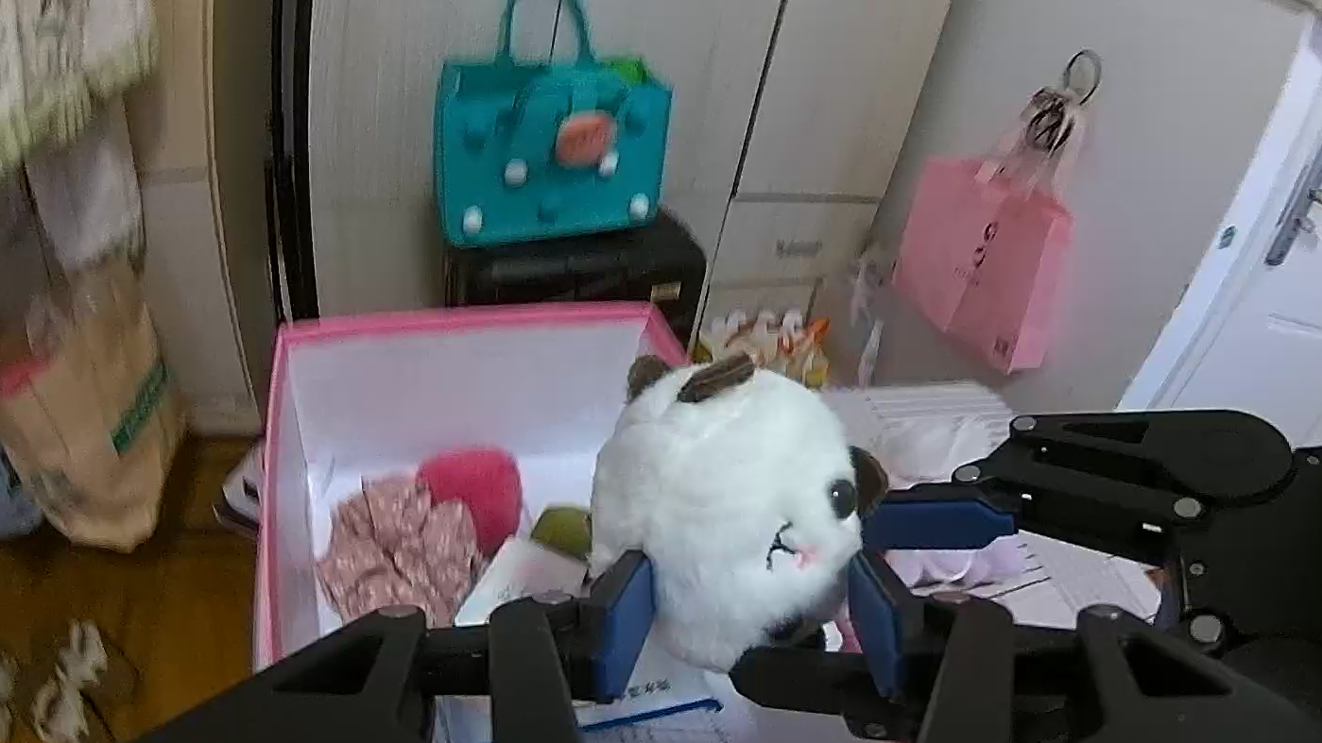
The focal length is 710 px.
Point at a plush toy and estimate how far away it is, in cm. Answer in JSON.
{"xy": [727, 472], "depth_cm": 14.8}
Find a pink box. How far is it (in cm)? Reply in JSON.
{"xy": [369, 396], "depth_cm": 33.8}
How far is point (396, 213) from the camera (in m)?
0.924
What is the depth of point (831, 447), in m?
0.157
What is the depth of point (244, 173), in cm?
91.7
